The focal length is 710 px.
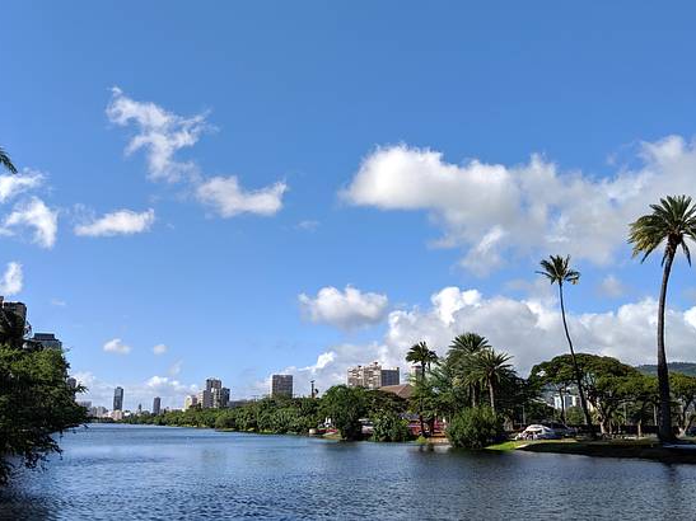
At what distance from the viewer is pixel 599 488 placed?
44281mm

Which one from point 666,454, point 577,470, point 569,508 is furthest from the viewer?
point 666,454

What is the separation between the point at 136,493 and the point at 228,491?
605 cm

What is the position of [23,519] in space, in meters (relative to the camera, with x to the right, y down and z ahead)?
(-15.23, 12.15, 33.35)

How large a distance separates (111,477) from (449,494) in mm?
31528

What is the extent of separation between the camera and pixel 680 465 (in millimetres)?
60024

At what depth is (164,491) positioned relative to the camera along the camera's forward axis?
159ft

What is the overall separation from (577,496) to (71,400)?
181 feet

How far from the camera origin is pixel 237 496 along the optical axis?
4544 centimetres

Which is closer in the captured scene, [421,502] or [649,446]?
[421,502]

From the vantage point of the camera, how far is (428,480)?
171 ft

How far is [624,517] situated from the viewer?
108ft

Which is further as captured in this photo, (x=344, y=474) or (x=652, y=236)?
(x=652, y=236)

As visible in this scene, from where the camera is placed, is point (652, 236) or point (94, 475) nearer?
point (94, 475)

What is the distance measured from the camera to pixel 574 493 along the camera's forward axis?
41988 millimetres

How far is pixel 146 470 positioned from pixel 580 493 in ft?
139

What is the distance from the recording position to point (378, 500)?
41.8m

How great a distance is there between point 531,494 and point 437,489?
6646mm

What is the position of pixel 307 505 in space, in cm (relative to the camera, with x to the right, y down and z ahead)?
(-230, 1388, 4015)

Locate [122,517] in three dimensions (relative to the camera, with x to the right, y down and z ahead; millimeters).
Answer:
(-11264, 12884, 35504)

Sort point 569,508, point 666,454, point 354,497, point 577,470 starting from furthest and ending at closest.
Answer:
point 666,454, point 577,470, point 354,497, point 569,508

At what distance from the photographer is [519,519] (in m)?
33.4

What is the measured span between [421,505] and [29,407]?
30660mm
